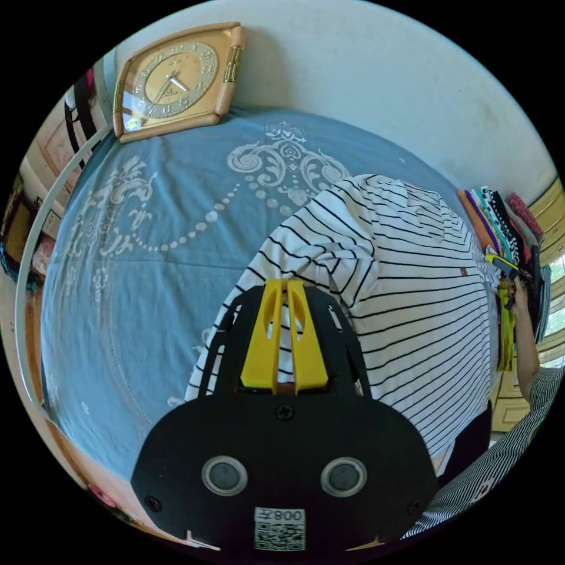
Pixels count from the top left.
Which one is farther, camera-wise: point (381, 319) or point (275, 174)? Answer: Point (275, 174)
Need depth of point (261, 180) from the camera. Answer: 32.4 cm
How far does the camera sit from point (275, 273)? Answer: 25.3 cm
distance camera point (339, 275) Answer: 26.2 cm
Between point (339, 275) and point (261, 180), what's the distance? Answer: 26.8 cm
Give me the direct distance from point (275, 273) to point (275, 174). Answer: 25.8 cm
